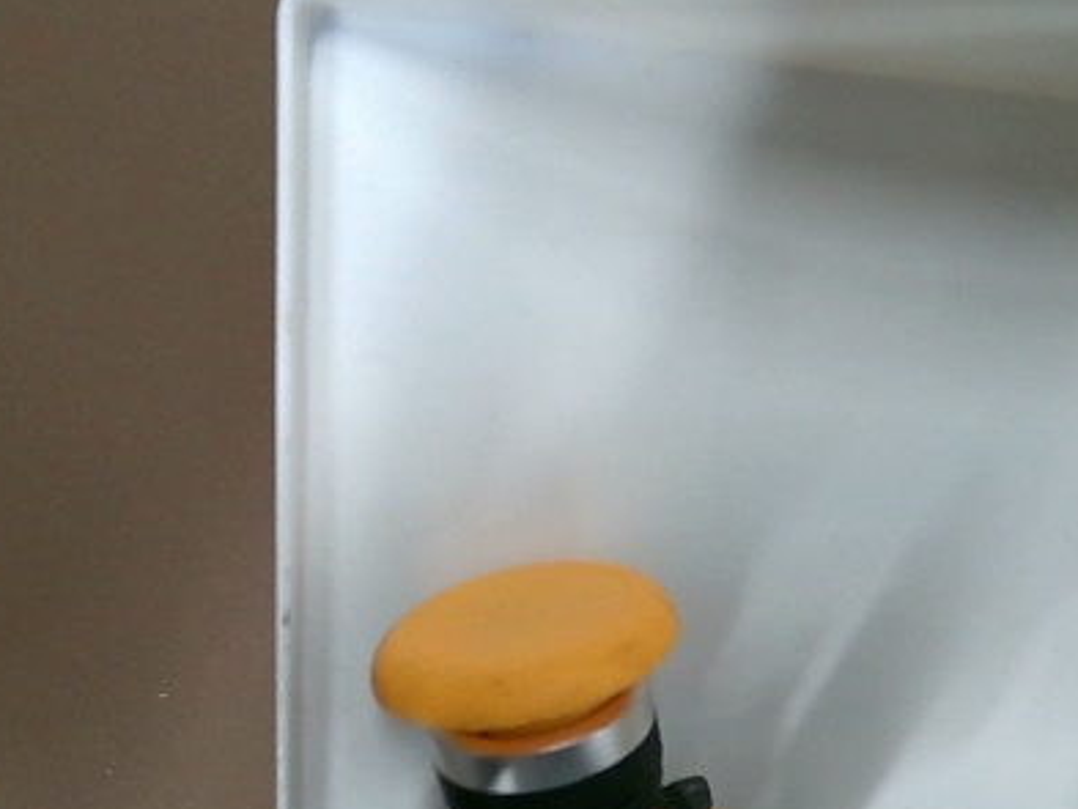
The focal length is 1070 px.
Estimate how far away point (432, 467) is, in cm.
14.6
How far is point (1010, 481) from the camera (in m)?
0.152
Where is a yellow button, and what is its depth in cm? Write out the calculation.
Pixel: (539, 643)
Endpoints: (371, 679), (672, 619)
Size in pixels = sqrt((672 - 371)^2 + (679 - 619)^2) = 307 px
Physical size: about 3.9 cm
Distance from the camera = focal length * physical size / size in pixels = 1070 * 3.9 / 307 = 13.6 cm
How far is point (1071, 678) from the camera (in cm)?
16.0
